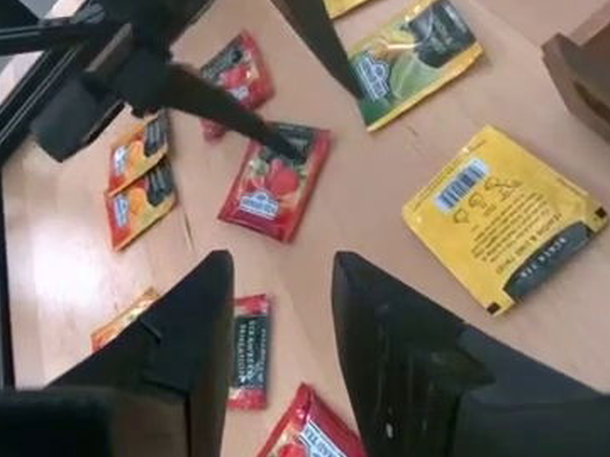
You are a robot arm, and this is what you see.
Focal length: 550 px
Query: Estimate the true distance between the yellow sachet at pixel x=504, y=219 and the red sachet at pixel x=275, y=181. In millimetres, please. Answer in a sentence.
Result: The estimated distance from the red sachet at pixel x=275, y=181 to the yellow sachet at pixel x=504, y=219 is 145 mm.
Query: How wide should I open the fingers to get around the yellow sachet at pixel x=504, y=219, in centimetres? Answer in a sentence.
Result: The yellow sachet at pixel x=504, y=219 measures 6.5 cm across.
